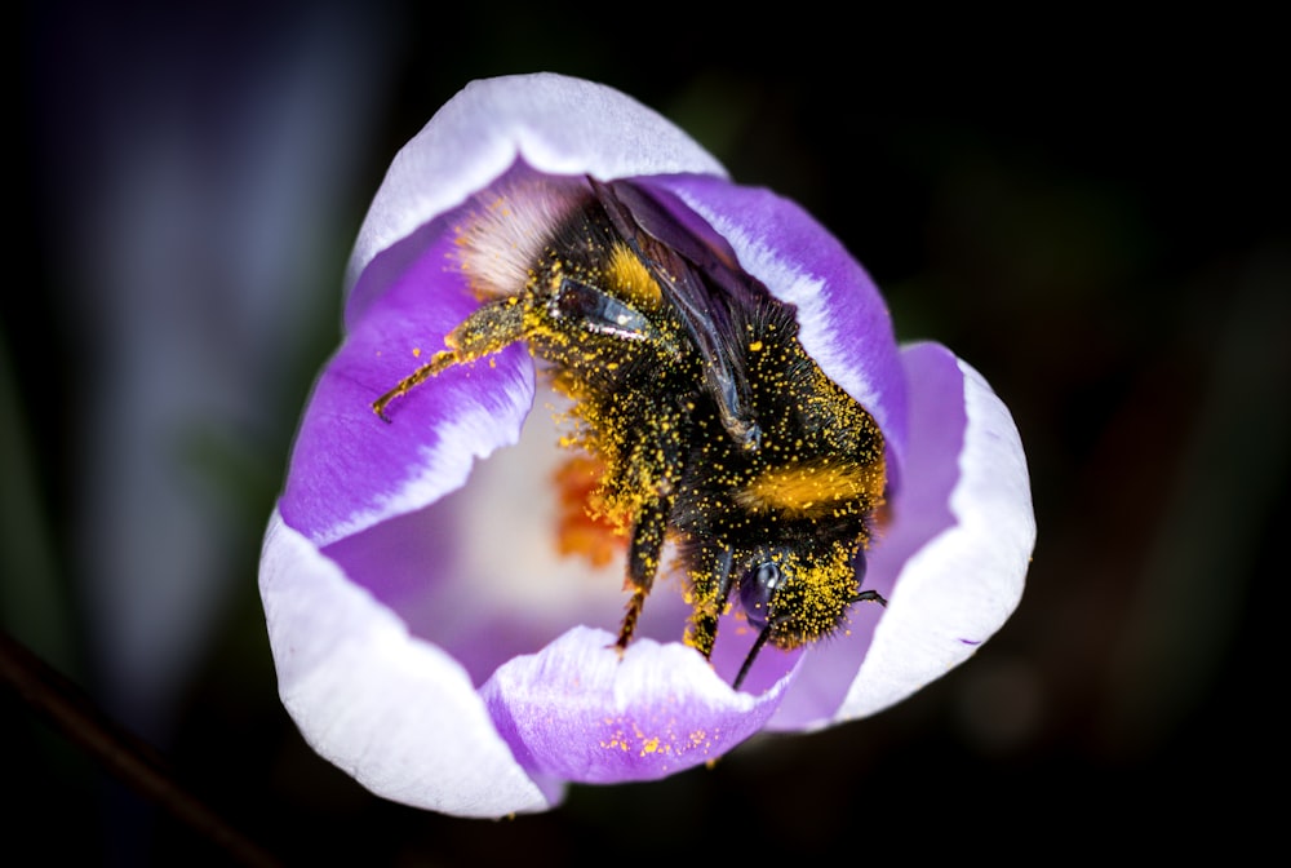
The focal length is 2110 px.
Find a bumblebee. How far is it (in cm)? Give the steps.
Location: (682, 403)
Opposite edges: (504, 190), (844, 620)
Size in pixels = √((844 - 504)² + (620 - 190)²) = 548 px
Actual size ≈ 2.2 cm
Depth = focal length · actual size / size in pixels = 2110 · 2.2 / 548 = 8.5 cm
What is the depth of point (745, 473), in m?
0.08
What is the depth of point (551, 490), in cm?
10.6
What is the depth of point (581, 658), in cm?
9.1
